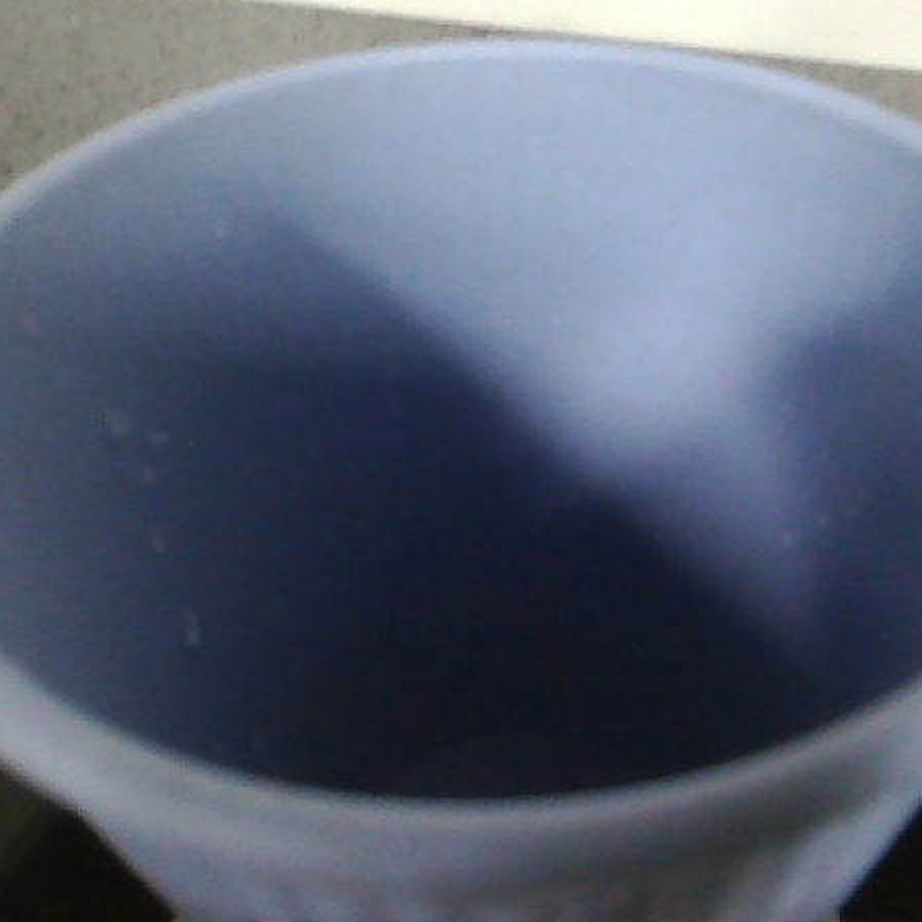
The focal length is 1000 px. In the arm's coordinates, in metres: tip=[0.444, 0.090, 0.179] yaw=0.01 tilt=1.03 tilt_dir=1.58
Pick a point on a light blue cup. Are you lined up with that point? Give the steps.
Light blue cup: at (481, 479)
Where the gripper would land if lowered straight down: (515, 725)
Error right in the picture ≈ -0.003 m
Error up in the picture ≈ 0.015 m
Picture right, in the arm's axes = (cos(yaw), sin(yaw)) = (cos(0.01), sin(0.01)) = (1.000, 0.010)
Picture up, in the arm's axes = (-sin(yaw), cos(yaw)) = (-0.010, 1.000)
Move = error right * picture right + error up * picture up = -0.003 * (1.000, 0.010) + 0.015 * (-0.010, 1.000) = (-0.003, 0.015) m
New position = tip + move = (0.444, 0.090) + (-0.003, 0.015) = (0.441, 0.105) m
Length of the move = sqrt((-0.003)^2 + 0.015^2) = 0.015 m
Lined up (within 0.02 m)? 0.015 < 0.02, so yes
